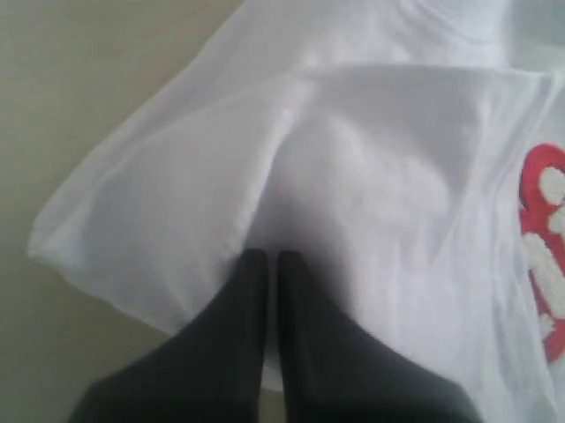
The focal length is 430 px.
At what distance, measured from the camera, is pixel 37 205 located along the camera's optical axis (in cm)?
12.8

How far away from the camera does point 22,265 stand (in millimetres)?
125

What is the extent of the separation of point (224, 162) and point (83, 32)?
0.197 ft

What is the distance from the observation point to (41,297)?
126 millimetres

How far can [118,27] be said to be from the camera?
14.1 centimetres

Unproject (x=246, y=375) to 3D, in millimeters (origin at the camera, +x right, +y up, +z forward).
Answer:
(-5, -25, 60)

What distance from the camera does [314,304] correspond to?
0.088 m

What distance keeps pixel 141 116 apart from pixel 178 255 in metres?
0.046

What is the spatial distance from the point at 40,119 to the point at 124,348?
0.073 m

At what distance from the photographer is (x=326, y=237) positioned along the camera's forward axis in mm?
139

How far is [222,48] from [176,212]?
0.060 meters

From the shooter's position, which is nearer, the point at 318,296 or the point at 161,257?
the point at 318,296

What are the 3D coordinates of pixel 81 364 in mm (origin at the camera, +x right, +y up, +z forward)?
(-58, -51, 129)

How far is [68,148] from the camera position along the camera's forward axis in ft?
0.435

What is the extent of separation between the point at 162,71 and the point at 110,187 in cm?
4.3

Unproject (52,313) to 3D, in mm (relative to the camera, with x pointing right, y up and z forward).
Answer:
(-66, -35, 127)

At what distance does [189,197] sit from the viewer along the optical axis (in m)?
0.133

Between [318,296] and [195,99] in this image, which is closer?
[318,296]

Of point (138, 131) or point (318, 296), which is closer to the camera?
point (318, 296)

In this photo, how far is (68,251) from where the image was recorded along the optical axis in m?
0.126
